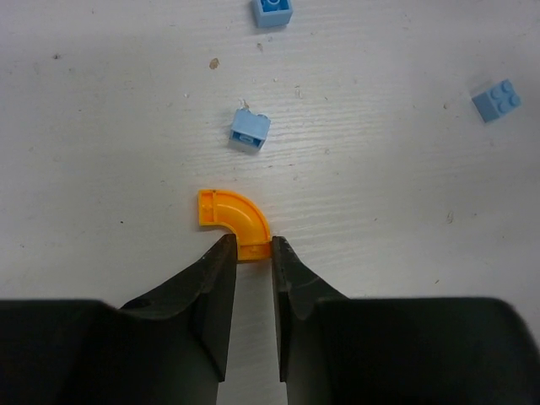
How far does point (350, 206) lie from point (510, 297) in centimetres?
10.3

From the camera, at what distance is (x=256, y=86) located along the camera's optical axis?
0.526 ft

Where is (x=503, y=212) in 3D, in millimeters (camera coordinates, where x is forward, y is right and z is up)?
(178, 126, -3)

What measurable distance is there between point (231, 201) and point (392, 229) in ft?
0.271

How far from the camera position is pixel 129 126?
0.150m

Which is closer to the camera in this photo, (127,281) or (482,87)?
(127,281)

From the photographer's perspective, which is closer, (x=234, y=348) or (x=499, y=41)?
(x=234, y=348)

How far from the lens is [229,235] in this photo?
0.470 ft

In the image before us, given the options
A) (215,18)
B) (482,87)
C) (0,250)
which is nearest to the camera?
(0,250)

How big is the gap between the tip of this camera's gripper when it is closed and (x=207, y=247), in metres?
0.024

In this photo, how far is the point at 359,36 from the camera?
0.561ft

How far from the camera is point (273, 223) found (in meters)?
0.158

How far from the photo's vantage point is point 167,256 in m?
0.149

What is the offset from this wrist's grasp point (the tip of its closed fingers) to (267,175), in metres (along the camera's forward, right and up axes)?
(0.009, 0.003, 0.032)

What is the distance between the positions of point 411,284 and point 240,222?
0.093 metres

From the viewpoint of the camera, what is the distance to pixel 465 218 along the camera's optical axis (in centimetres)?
17.4

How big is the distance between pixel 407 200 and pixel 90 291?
0.156 metres

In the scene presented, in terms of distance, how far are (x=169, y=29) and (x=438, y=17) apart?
5.65 inches

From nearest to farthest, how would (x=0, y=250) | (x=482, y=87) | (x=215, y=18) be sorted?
(x=0, y=250) < (x=215, y=18) < (x=482, y=87)

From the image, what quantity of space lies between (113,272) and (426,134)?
0.553 ft

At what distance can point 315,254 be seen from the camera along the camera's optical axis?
0.525 feet

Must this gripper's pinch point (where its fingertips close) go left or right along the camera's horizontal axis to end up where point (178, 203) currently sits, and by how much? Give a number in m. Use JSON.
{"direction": "left", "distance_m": 0.037}

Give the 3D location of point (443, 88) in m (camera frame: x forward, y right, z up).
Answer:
(0.177, 0.093, 0.064)

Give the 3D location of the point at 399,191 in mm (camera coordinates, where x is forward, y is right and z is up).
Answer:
(169, 66, 8)

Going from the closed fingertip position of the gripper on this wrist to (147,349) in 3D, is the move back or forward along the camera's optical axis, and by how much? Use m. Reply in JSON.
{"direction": "back", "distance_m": 0.102}

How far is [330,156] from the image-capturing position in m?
0.164

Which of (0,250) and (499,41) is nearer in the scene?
(0,250)
